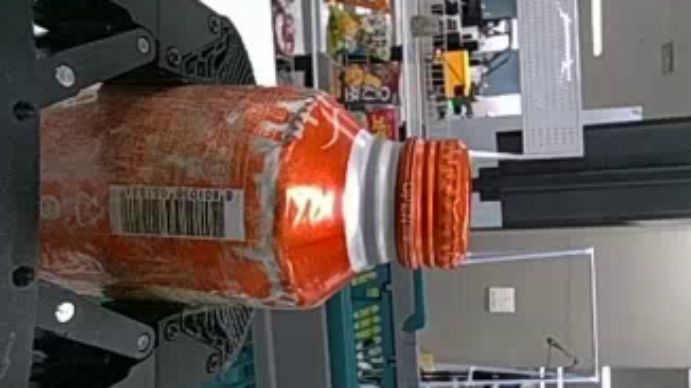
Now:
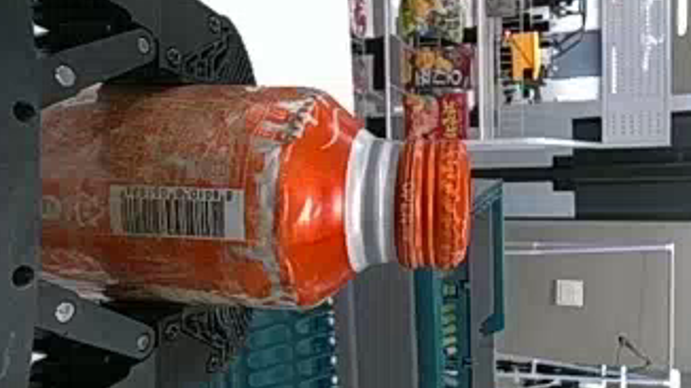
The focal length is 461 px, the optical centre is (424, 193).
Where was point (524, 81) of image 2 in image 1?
[456, 98]
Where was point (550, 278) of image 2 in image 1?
[483, 287]
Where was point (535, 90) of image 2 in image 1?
[466, 106]
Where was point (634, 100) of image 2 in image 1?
[550, 115]
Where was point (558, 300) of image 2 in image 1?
[491, 307]
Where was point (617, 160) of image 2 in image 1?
[538, 170]
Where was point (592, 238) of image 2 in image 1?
[521, 246]
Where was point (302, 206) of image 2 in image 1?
moved
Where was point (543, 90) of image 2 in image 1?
[475, 106]
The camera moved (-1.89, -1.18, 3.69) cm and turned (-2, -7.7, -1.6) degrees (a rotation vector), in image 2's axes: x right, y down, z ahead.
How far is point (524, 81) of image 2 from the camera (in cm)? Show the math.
Match in image 1: (456, 98)
Lens distortion: small
Without the rotation = (456, 98) rotated by (2, 7.7, 1.6) degrees = (523, 81)
Shift in x = 523 − 524 = -1 px, too small to triangulate
Depth ≈ 749.4 cm
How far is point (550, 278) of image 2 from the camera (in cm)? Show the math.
Match in image 1: (483, 287)
Lens distortion: small
Without the rotation = (483, 287) rotated by (2, 7.7, 1.6) degrees = (544, 275)
Shift in x = 544 − 550 = -6 px, too small to triangulate
Depth ≈ 224.3 cm
